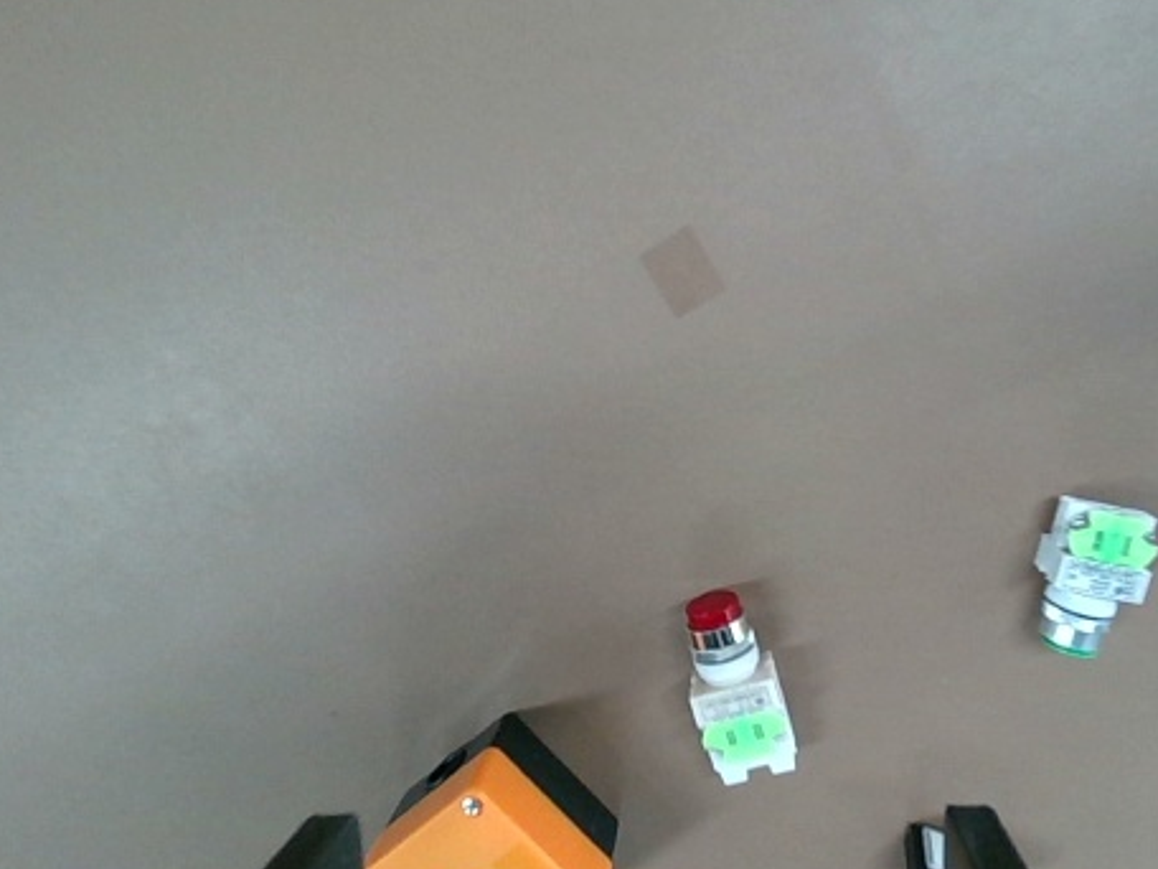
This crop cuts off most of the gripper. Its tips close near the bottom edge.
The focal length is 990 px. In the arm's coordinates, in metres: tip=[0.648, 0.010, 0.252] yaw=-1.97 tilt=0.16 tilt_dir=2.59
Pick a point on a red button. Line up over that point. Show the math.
Red button: at (709, 613)
Spot straight below the gripper: (711, 457)
Error right in the picture ≈ -0.002 m
Error up in the picture ≈ -0.060 m
Picture right, in the arm's axes = (cos(yaw), sin(yaw)) = (cos(-1.97), sin(-1.97)) = (-0.389, -0.921)
Picture up, in the arm's axes = (-sin(yaw), cos(yaw)) = (0.921, -0.389)
Move = error right × picture right + error up × picture up = -0.002 × (-0.389, -0.921) + (-0.060) × (0.921, -0.389) = (-0.054, 0.025) m
New position = tip + move = (0.648, 0.010) + (-0.054, 0.025) = (0.594, 0.035) m
Distance to move = √((-0.054)² + 0.025²) = 0.060 m
Lined up before the move (within 0.02 m)? 0.060 ≥ 0.02, so no
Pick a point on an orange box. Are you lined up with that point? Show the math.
Orange box: at (491, 867)
Spot straight below the gripper: (711, 457)
Error right in the picture ≈ -0.089 m
Error up in the picture ≈ -0.151 m
Picture right, in the arm's axes = (cos(yaw), sin(yaw)) = (cos(-1.97), sin(-1.97)) = (-0.389, -0.921)
Picture up, in the arm's axes = (-sin(yaw), cos(yaw)) = (0.921, -0.389)
Move = error right × picture right + error up × picture up = -0.089 × (-0.389, -0.921) + (-0.151) × (0.921, -0.389) = (-0.104, 0.141) m
New position = tip + move = (0.648, 0.010) + (-0.104, 0.141) = (0.544, 0.151) m
Distance to move = √((-0.104)² + 0.141²) = 0.175 m
Lined up (within 0.02 m)? 0.175 ≥ 0.02, so no
